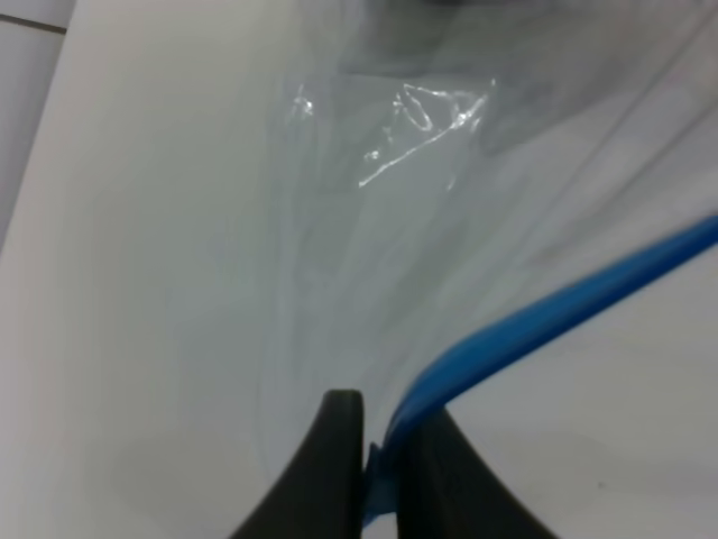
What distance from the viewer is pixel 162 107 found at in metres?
0.232

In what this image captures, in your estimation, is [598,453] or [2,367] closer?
[598,453]

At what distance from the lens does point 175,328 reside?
0.783ft

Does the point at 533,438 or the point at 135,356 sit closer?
the point at 533,438

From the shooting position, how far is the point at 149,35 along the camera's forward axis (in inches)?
9.14

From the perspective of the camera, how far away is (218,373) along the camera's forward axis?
230mm

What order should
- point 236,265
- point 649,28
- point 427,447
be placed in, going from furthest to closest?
point 236,265 → point 649,28 → point 427,447

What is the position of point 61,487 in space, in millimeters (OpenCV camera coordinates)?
(-124, 87, 280)

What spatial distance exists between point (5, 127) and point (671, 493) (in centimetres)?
27.1

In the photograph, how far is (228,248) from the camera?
22.3cm

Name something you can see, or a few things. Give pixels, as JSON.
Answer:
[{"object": "blue strip", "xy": [539, 320]}]

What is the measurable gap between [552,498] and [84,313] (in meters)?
0.183

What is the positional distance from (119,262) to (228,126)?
71mm

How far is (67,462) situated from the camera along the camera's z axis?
27.6cm

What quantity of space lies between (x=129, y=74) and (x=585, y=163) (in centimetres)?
15.9

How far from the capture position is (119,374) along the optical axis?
25.6 centimetres

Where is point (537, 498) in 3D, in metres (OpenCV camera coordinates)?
(0.045, 0.058, 0.177)

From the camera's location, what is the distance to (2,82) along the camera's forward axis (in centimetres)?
27.7
